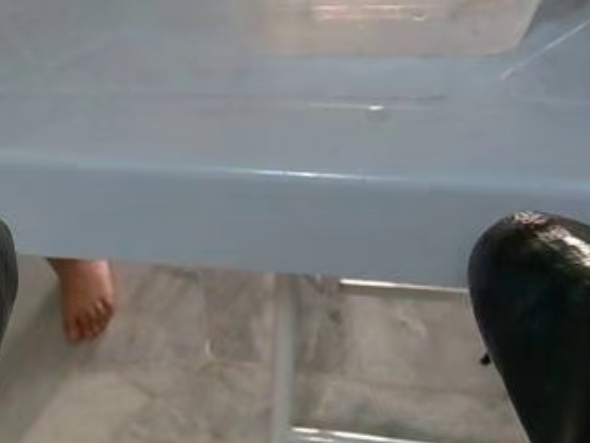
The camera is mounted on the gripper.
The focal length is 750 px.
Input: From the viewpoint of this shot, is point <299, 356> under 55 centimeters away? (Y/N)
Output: N
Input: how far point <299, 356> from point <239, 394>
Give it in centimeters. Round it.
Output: 10 centimeters
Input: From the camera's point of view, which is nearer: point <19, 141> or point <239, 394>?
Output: point <19, 141>
